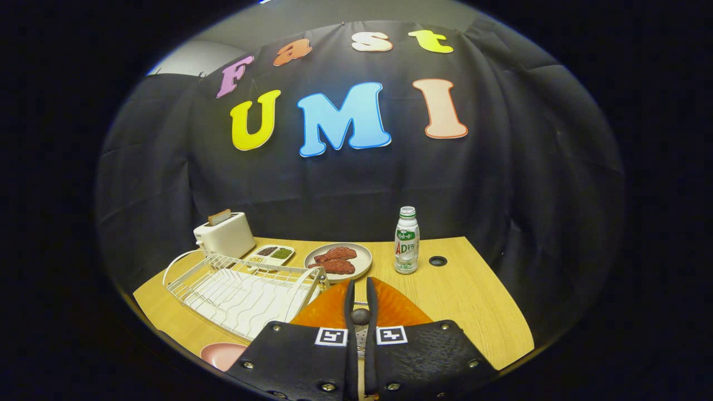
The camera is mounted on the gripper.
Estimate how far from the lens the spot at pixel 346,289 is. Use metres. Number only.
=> 0.119
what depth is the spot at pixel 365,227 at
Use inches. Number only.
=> 26.8
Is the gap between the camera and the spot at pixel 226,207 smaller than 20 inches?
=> No.
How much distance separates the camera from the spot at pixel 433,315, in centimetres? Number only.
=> 28.1
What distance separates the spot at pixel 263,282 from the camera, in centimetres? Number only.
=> 40.9
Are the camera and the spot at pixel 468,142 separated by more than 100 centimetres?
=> No.
